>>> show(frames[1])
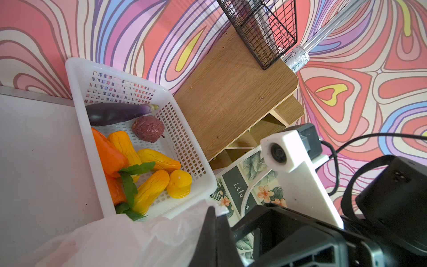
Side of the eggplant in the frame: left.
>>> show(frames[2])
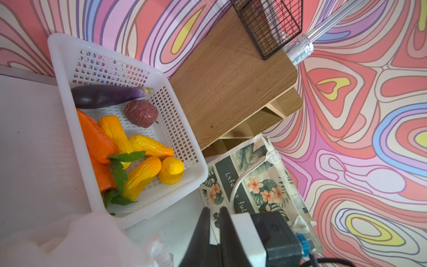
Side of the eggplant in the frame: left.
